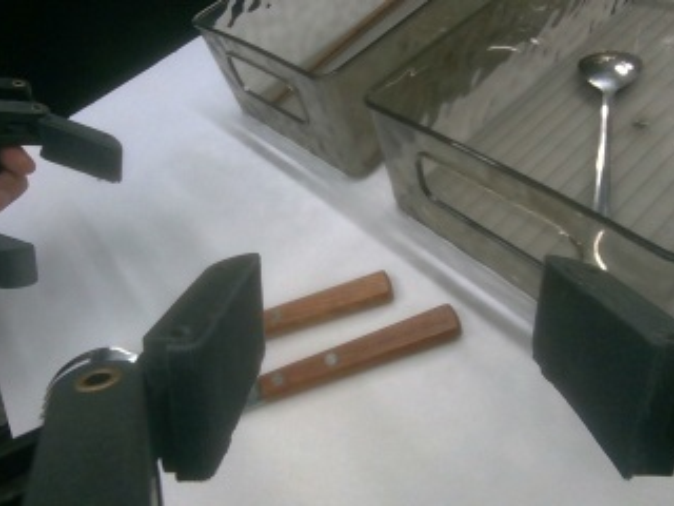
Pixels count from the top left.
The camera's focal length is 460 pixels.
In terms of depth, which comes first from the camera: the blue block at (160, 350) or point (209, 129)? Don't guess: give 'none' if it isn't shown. none
How far off is point (298, 220) from the knife handle at (365, 351)? Don't guess: give 'none' if it isn't shown. It's about 107 mm.
